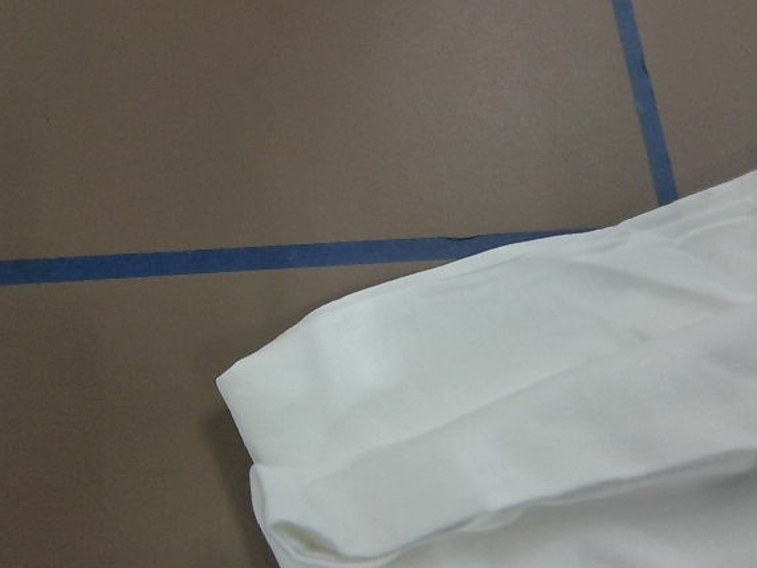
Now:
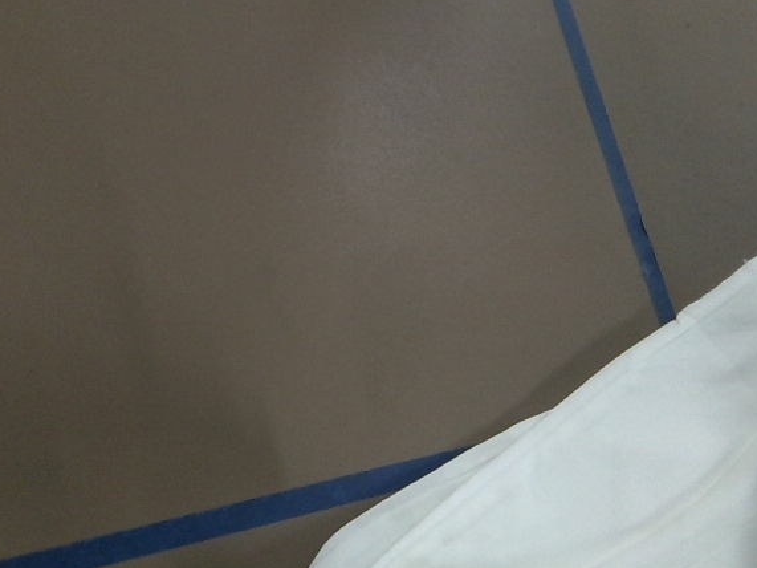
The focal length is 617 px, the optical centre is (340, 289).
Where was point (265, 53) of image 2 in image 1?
out of view
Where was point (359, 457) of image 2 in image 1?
[314, 222]
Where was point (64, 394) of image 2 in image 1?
[68, 135]
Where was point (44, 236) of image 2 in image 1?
[71, 13]
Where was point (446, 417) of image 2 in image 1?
[401, 201]
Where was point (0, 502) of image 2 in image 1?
[6, 209]
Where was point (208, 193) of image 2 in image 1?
out of view
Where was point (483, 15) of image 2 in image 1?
out of view
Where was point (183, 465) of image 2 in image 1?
[157, 203]
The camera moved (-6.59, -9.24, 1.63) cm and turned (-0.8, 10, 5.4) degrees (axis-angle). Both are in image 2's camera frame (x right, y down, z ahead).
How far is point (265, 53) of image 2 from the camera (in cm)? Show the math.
Same point in image 1: out of view, so can't triangulate
Depth by eye ≈ 26.7 cm
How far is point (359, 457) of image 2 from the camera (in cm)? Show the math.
Same point in image 1: (314, 222)
Lens distortion: small
Without the rotation = (314, 222) rotated by (0.8, -10, -5.4) degrees = (197, 220)
Parallax in y = 220 - 457 = -237 px
Pixels from centre = 220 - 289 = -69 px
Depth = (focal length × move down - pixels from centre × move ahead) / parallax = (617 × (-9.24) - (-69) × 1.63) / (-237) = (-5701.08 - (-112.47)) / (-237) = -5588.61 / (-237) = 23.6 cm
